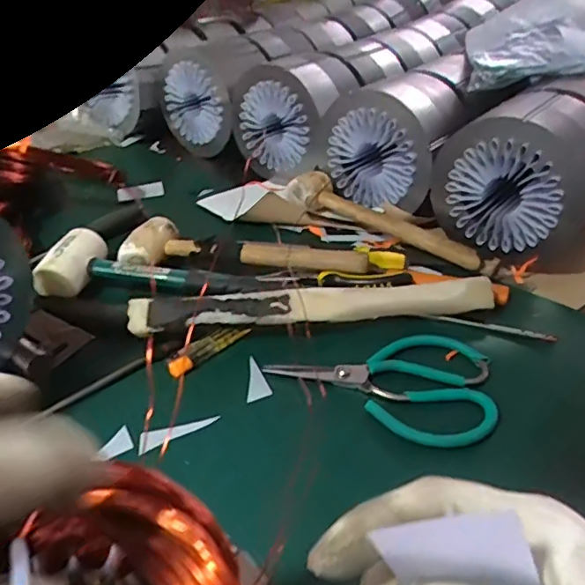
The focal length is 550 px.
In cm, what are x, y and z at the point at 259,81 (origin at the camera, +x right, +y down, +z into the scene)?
(-4.3, -27.4, 71.3)

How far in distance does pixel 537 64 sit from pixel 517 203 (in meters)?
0.20

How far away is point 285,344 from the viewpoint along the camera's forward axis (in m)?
0.50

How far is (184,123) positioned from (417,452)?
0.64 m

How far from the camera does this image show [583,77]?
59.9cm

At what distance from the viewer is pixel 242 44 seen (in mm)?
817

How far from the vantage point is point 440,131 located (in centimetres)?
63.9

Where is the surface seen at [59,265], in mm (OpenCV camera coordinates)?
(-227, -26, 536)

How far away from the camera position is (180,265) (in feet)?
1.91

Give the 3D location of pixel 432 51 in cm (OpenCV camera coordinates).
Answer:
(22.5, -38.9, 88.7)

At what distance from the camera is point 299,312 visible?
48.9 centimetres

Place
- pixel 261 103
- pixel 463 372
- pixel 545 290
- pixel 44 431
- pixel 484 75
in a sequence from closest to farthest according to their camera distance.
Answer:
pixel 44 431 < pixel 463 372 < pixel 545 290 < pixel 484 75 < pixel 261 103

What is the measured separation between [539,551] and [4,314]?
383 millimetres

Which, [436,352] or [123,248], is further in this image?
[123,248]

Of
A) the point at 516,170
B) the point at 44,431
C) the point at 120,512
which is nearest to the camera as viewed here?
the point at 44,431

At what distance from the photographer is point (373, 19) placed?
105.1cm

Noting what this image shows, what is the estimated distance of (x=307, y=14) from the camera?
107.2cm

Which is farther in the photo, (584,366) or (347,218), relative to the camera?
(347,218)

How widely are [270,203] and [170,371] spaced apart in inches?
10.51

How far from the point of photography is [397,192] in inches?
25.39

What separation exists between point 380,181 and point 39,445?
57.0cm

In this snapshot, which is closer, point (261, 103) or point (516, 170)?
point (516, 170)

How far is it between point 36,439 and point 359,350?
39.9 centimetres
